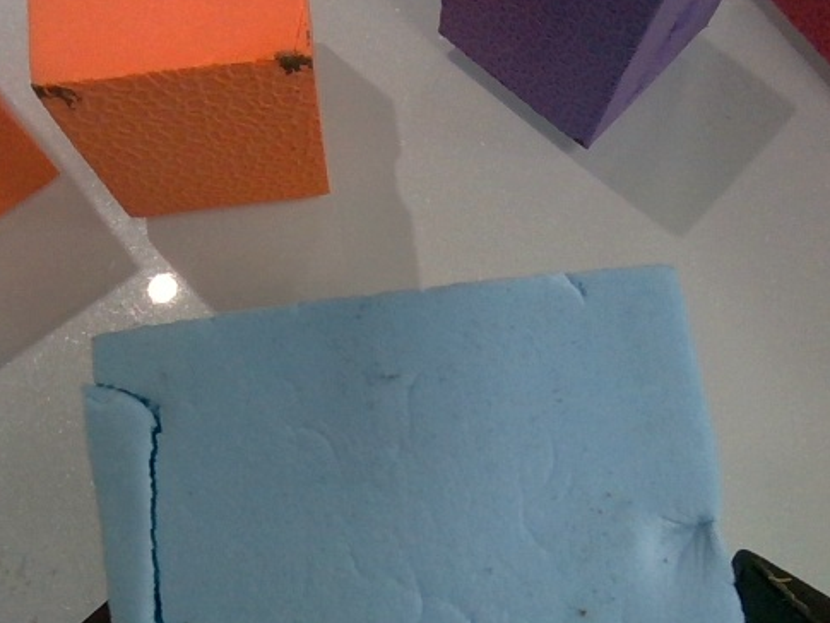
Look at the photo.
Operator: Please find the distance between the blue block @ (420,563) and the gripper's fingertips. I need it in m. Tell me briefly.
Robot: The fingertips are 0.033 metres from the blue block @ (420,563).
